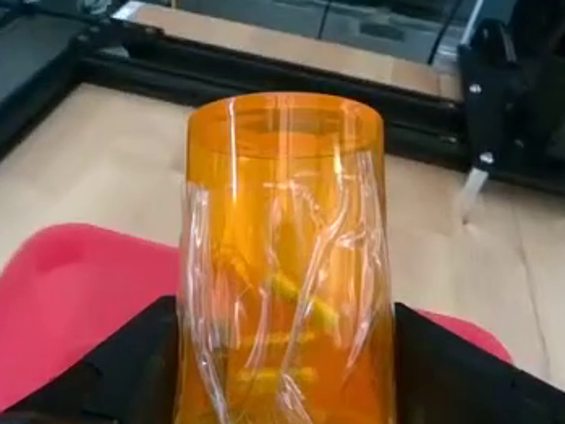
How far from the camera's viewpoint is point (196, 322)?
0.089 metres

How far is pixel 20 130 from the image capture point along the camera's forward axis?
33.3cm

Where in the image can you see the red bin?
(57, 290)

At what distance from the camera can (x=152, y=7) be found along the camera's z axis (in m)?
0.523

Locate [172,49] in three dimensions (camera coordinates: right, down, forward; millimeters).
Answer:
(-92, -134, 433)

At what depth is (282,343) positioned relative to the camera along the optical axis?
8.5cm

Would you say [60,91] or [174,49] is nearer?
[60,91]

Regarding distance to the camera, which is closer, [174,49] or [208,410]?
[208,410]

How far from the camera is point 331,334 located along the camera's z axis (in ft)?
0.285

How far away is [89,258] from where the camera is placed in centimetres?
20.6

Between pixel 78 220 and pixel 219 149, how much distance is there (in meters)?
0.224

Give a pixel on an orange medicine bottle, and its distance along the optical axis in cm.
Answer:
(284, 279), 8.8 cm

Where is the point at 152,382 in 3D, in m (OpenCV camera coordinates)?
(-0.018, 0.024, 0.071)

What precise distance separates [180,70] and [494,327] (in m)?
0.290

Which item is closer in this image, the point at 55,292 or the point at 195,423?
the point at 195,423

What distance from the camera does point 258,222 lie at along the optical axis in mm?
91

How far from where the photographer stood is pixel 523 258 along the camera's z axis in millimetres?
333

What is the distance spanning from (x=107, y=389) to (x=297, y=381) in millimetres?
31
